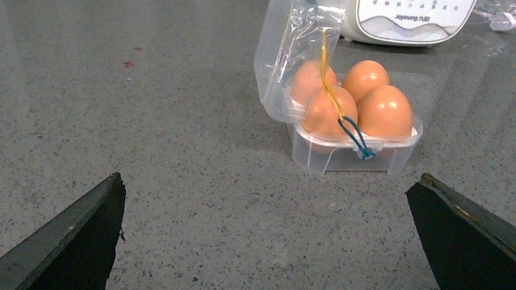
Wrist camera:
How far in front of the end effector tip, along its axis, is the topmost orange-brown egg near (367, 76), in millimetres?

190

How far must the arm move sideways so the gripper is aligned with the topmost orange-brown egg near (367, 76), in millimetres? Use signs: + is right.

102

